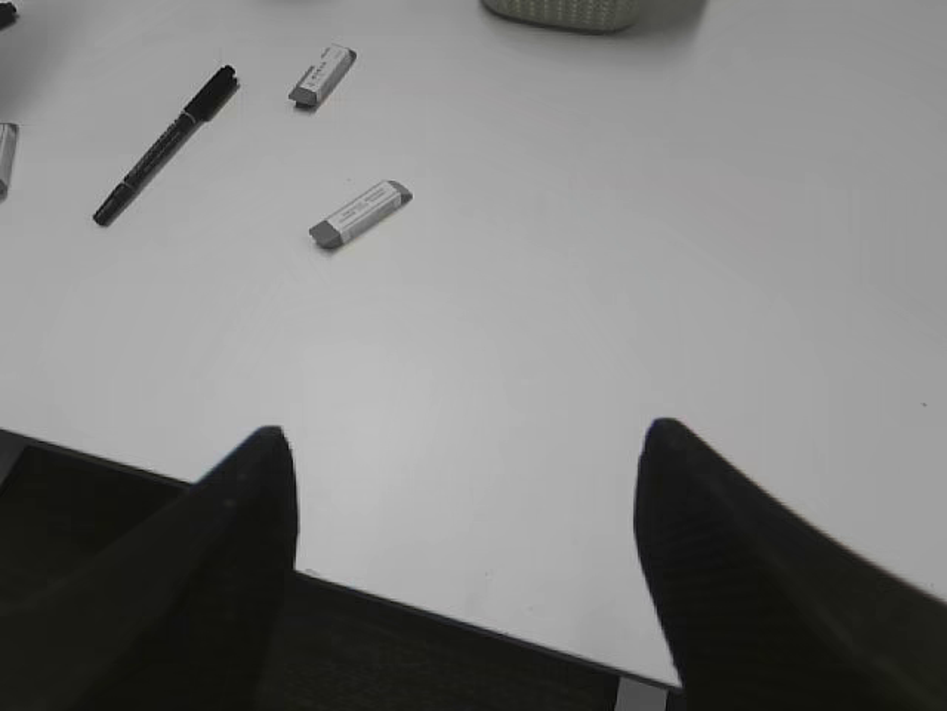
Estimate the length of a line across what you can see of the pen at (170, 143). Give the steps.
True span ≈ 13.4 cm
Opposite edges: (100, 224), (234, 71)
Span in pixels = √((234 − 100)² + (224 − 71)²) = 203 px
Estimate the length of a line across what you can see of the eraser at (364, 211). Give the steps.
True span ≈ 6.2 cm
Opposite edges: (317, 243), (403, 186)
Span in pixels = √((403 − 317)² + (243 − 186)²) = 103 px
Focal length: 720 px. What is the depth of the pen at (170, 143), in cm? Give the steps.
Depth = focal length × true span ÷ span in pixels = 720 × 13.4 ÷ 203 = 47.5 cm
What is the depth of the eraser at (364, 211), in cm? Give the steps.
Depth = focal length × true span ÷ span in pixels = 720 × 6.2 ÷ 103 = 43.3 cm
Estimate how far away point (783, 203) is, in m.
0.426
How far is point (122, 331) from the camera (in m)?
0.388
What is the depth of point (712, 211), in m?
0.424
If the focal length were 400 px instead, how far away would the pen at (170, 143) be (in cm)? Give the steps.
Depth = focal length × true span ÷ span in pixels = 400 × 13.4 ÷ 203 = 26.4 cm
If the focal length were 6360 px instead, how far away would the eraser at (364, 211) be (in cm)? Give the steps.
Depth = focal length × true span ÷ span in pixels = 6360 × 6.2 ÷ 103 = 382.8 cm
